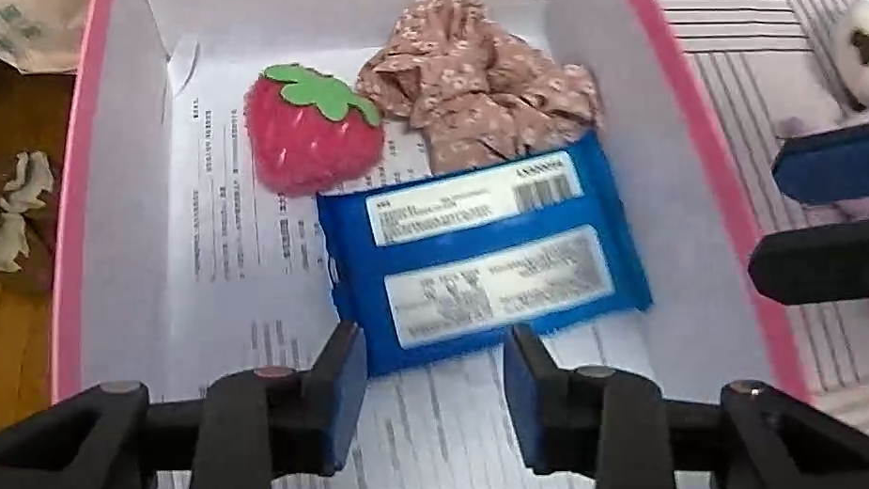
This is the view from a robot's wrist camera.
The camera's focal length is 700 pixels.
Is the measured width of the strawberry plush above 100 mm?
no

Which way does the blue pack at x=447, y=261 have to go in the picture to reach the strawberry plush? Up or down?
up

